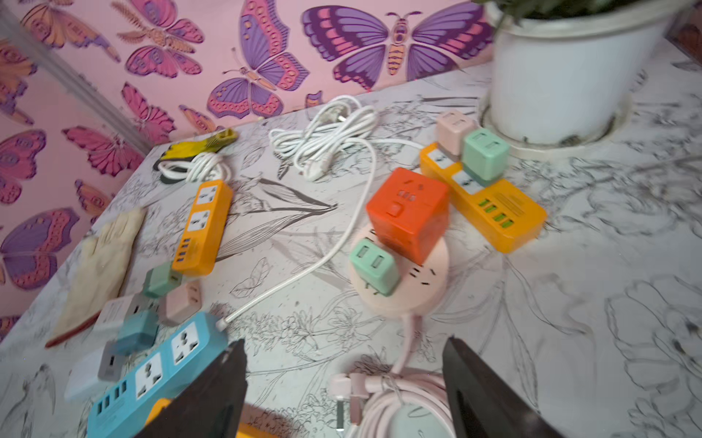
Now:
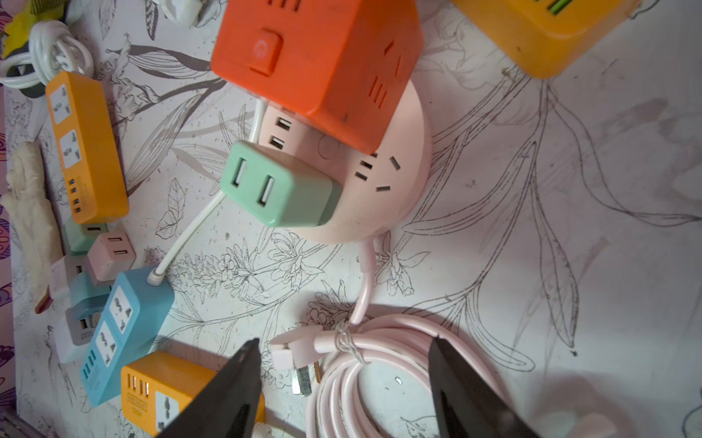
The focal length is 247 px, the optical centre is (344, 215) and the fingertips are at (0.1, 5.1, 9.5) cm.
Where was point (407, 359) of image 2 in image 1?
[432, 398]
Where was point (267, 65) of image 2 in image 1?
[396, 213]
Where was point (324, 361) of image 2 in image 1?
[369, 400]
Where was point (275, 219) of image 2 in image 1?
[380, 275]
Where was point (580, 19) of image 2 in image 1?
[514, 232]
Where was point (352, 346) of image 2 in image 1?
[394, 387]
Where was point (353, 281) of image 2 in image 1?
[393, 349]
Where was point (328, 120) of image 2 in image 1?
[415, 240]
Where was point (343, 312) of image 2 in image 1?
[382, 372]
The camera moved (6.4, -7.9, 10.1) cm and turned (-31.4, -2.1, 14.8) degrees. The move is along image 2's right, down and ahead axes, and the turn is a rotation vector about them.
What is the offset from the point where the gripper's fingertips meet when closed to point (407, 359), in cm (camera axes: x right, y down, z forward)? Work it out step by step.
Match in image 1: (432, 398)
Lens distortion: small
With the camera's turn undone = (432, 398) rotated by (31.4, 2.1, -14.8) degrees = (447, 216)
Shift in y = 216 − 359 = -143 px
Pixels from centre = 216 − 215 = 1 px
Depth = (focal length × move down − pixels from centre × move ahead) / shift = (247 × (-7.9) − 1 × 10.1) / (-143) = (-1951.3 − 10.1) / (-143) = -1961.4 / (-143) = 13.7 cm
Right of the camera ≈ 3.5 cm
Down from the camera ≈ 7.5 cm
Offset = (right, down, depth) − fingertips = (3.5, 7.5, 13.7) − (0.1, 5.1, 9.5) = (3.4, 2.4, 4.2) cm
If I closed now, would that point be between the fingertips? no
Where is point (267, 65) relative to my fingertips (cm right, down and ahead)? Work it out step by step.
Match in image 1: (396, 213)
Lens distortion: small
With the camera's turn undone = (396, 213) rotated by (31.4, 2.1, -14.8) degrees = (394, 43)
Shift in x = 394 − 267 = 127 px
Pixels from centre = 394 − 344 = 50 px
Depth = (focal length × move right − pixels from centre × move ahead) / shift = (247 × 6.4 − 50 × 10.1) / 127 = (1580.8 − 505) / 127 = 1075.8 / 127 = 8.5 cm
Right of the camera ≈ -2.7 cm
Down from the camera ≈ -4.8 cm
Offset = (right, down, depth) − fingertips = (-2.7, -4.8, 8.5) − (0.1, 5.1, 9.5) = (-2.8, -9.9, -1.0) cm
If I closed now, would that point be between the fingertips? no
